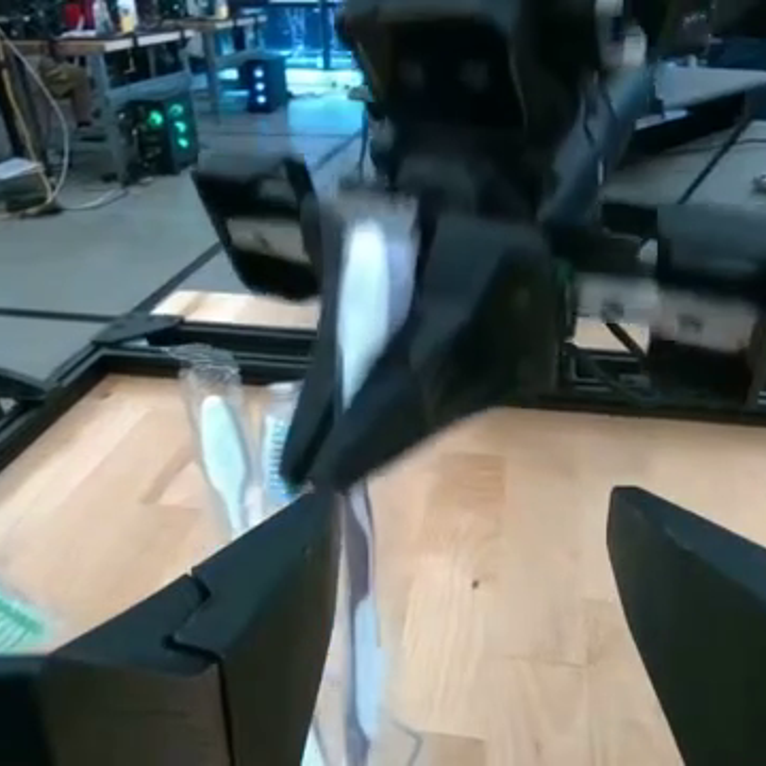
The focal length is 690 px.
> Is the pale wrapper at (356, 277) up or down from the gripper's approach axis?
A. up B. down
A. up
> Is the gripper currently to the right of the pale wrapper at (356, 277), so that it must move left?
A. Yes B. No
A. Yes
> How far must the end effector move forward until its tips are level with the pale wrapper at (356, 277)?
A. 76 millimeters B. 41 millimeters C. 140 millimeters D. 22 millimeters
A. 76 millimeters
